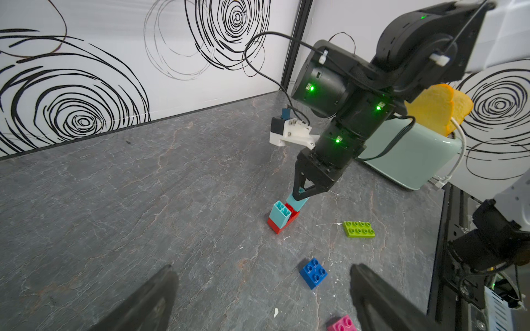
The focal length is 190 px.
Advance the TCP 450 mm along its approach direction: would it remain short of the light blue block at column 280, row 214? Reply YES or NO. NO
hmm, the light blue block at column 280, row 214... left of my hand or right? right
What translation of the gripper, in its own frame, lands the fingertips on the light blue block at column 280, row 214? right: 31 mm / down: 133 mm / forward: 198 mm
